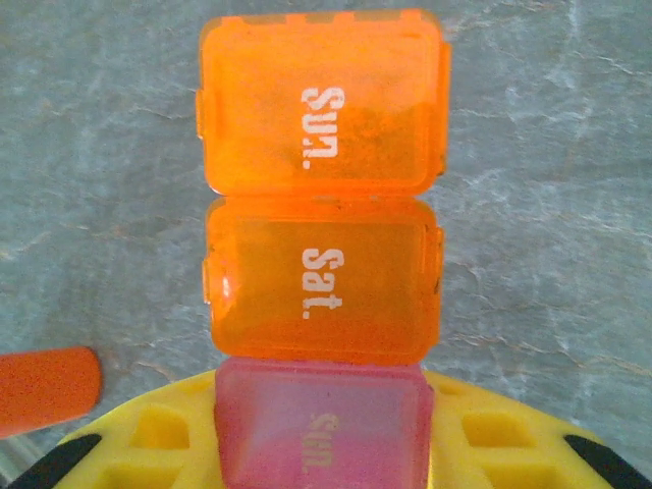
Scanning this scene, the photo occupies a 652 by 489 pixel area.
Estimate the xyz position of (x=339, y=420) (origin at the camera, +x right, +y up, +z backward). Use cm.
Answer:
(0.2, -3.1, -6.9)

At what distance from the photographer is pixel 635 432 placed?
0.515 feet

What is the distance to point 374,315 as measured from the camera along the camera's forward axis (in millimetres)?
67

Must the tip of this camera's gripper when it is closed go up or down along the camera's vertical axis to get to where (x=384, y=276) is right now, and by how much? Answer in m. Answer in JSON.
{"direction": "up", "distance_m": 0.029}

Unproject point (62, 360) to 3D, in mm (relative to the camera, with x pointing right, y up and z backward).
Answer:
(-189, -84, -278)

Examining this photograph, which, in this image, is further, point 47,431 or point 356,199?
point 47,431

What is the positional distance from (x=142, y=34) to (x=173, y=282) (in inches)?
8.55

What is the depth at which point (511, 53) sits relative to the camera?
199 millimetres

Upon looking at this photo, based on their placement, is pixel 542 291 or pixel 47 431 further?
pixel 47 431

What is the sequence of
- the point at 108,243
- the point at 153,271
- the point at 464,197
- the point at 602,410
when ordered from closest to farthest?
the point at 602,410
the point at 464,197
the point at 153,271
the point at 108,243

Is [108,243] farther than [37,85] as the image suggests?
No

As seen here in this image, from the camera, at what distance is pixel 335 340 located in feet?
0.224

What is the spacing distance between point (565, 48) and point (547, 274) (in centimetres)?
10.8

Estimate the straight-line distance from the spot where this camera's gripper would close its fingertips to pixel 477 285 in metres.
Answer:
0.121

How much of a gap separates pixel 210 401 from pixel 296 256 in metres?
0.033

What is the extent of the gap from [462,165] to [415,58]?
15.1 centimetres

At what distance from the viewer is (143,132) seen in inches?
12.38

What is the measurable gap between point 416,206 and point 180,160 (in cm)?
26.4

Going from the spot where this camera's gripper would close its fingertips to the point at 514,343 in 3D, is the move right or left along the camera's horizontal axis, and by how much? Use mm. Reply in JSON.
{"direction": "right", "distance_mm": 84}

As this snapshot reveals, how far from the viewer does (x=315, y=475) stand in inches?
2.71

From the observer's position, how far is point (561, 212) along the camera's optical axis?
0.588 feet

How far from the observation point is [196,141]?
28.7 centimetres

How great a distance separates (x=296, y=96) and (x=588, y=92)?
17.7 centimetres

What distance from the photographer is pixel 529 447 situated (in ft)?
0.198

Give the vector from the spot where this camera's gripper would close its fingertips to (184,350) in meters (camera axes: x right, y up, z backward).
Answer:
(-0.097, -0.038, -0.171)

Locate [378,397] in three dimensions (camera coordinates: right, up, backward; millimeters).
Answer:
(8, -27, -68)

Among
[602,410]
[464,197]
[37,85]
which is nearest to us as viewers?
[602,410]
